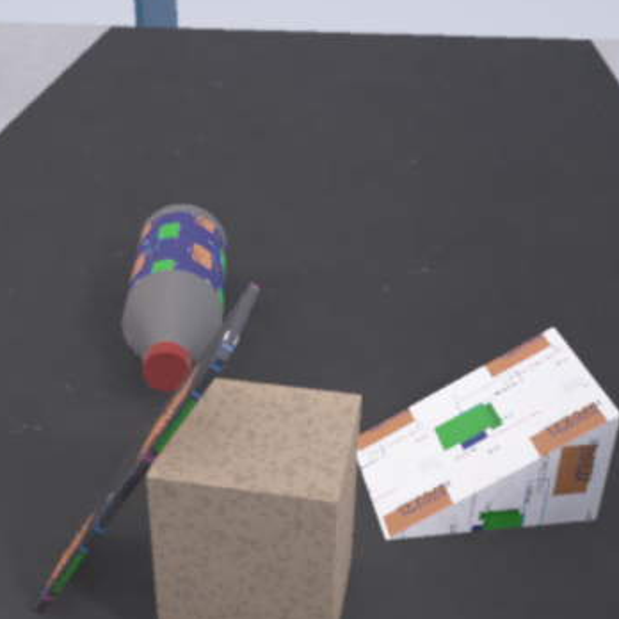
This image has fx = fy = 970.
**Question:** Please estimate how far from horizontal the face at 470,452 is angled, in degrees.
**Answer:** 31

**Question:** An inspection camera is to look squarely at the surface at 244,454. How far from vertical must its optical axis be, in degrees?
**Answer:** 0

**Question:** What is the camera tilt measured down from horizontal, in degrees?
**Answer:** 29

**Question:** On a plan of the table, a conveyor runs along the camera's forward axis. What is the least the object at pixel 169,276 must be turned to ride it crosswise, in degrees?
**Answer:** 87

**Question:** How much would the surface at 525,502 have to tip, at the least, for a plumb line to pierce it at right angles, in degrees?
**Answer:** 90

